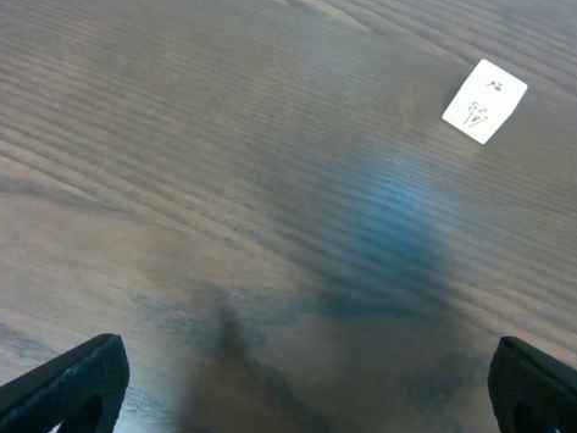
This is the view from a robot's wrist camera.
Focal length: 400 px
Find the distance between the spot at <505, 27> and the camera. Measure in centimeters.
28.9cm
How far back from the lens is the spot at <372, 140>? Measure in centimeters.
22.6cm
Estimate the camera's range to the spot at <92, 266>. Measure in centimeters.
17.9cm
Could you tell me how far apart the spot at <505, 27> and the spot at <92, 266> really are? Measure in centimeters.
32.0cm
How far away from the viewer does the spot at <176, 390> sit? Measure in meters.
0.161m
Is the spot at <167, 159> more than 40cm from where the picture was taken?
no
